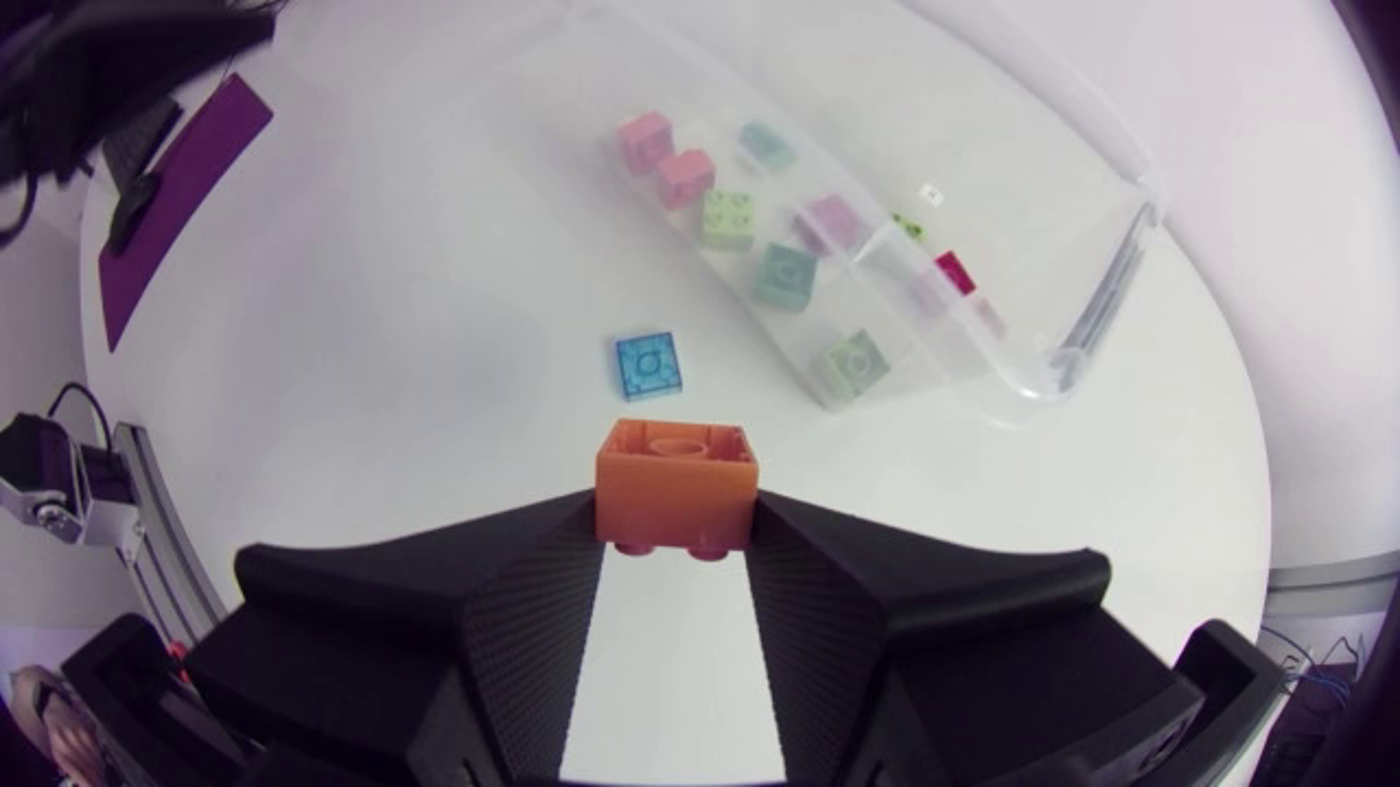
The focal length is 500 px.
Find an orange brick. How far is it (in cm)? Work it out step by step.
Pixel: (677, 473)
Opposite edges: (596, 484), (755, 494)
Apparent span = sqrt((755 - 596)^2 + (494 - 484)^2) = 159 px
Actual span ≈ 2.9 cm
Distance = focal length * actual span / apparent span = 500 * 2.9 / 159 = 9.1 cm
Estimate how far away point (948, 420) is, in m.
0.28
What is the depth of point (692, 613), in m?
0.25
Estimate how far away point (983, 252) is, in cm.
31.9
